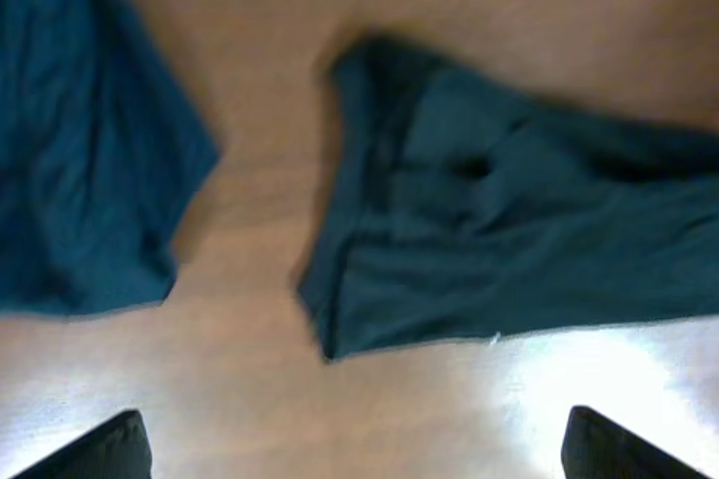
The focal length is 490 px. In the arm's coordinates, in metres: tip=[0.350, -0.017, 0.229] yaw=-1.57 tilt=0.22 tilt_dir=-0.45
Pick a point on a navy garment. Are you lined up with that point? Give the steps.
Navy garment: at (45, 149)
Spot straight below the gripper: (324, 222)
Gap right in the picture: about -0.149 m
Gap up in the picture: about 0.047 m
Picture right, in the arm's axes = (cos(yaw), sin(yaw)) = (cos(-1.57), sin(-1.57)) = (0.001, -1.000)
Picture up, in the arm's axes = (-sin(yaw), cos(yaw)) = (1.000, 0.001)
Move = gap right * picture right + gap up * picture up = -0.149 * (0.001, -1.000) + 0.047 * (1.000, 0.001) = (0.047, 0.149) m
New position = tip + move = (0.350, -0.017) + (0.047, 0.149) = (0.397, 0.132) m
Length of the move = sqrt(0.047^2 + 0.149^2) = 0.156 m
Lined up (within 0.02 m)? 0.156 >= 0.02, so no
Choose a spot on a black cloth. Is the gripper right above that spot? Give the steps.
Black cloth: at (531, 214)
Spot straight below the gripper: (324, 222)
Gap right in the picture: about 0.139 m
Gap up in the picture: about 0.006 m
Picture right, in the arm's axes = (cos(yaw), sin(yaw)) = (cos(-1.57), sin(-1.57)) = (0.001, -1.000)
Picture up, in the arm's axes = (-sin(yaw), cos(yaw)) = (1.000, 0.001)
Move = gap right * picture right + gap up * picture up = 0.139 * (0.001, -1.000) + 0.006 * (1.000, 0.001) = (0.006, -0.139) m
New position = tip + move = (0.350, -0.017) + (0.006, -0.139) = (0.356, -0.156) m
Length of the move = sqrt(0.006^2 + (-0.139)^2) = 0.139 m
Lined up (within 0.02 m)? 0.139 >= 0.02, so no
